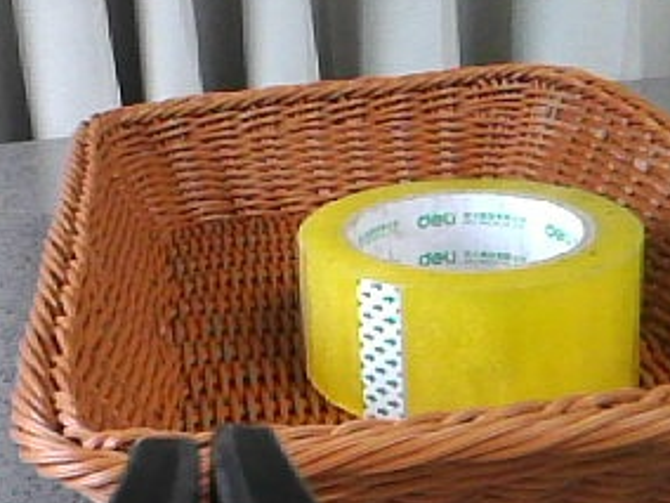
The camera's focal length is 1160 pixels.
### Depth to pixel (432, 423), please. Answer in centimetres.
25.7 cm

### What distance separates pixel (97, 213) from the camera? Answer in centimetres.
43.2 cm

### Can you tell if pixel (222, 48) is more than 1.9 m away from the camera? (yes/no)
No

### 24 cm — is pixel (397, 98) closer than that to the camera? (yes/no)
No

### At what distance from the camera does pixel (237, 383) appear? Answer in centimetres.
39.8 cm

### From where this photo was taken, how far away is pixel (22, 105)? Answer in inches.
30.1 in

